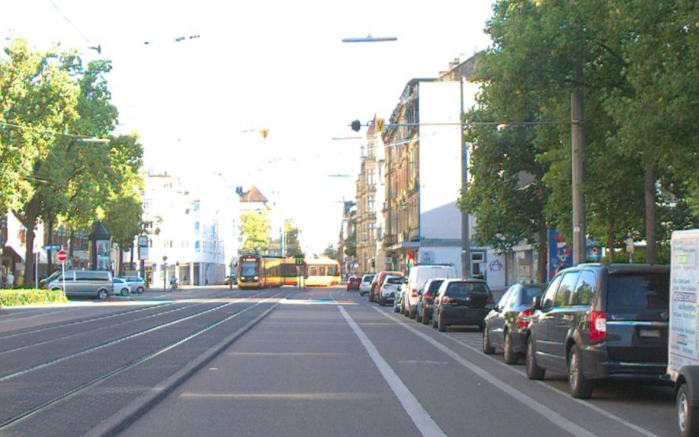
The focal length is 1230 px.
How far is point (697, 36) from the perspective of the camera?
25942 millimetres

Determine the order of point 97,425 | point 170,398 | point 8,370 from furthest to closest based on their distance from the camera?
1. point 8,370
2. point 170,398
3. point 97,425

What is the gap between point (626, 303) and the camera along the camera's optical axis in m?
15.8

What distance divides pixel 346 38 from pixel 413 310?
12.4 metres

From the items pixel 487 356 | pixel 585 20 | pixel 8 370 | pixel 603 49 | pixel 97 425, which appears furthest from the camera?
pixel 603 49

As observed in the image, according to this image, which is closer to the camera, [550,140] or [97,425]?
[97,425]

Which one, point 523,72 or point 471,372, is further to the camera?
point 523,72

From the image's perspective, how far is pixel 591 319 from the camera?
15.8 m

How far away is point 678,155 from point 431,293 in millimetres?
12824

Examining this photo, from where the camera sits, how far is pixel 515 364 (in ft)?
72.8

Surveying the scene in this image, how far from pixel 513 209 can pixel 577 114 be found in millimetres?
14946

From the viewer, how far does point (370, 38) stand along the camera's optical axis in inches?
1465

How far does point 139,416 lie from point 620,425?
5.14 meters

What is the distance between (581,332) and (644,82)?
12724 mm

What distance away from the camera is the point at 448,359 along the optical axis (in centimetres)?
2305

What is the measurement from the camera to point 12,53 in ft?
246

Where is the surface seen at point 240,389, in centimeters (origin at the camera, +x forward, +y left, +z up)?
(1672, 148, -222)

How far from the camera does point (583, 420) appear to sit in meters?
13.8

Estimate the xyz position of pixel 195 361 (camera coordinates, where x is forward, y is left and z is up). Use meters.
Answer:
(20.75, 2.61, -2.31)

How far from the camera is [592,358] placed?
15.8 metres

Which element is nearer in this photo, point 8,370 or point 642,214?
point 8,370

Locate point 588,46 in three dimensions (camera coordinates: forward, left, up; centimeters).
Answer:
(3351, -644, 443)

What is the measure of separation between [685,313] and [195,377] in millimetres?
7987
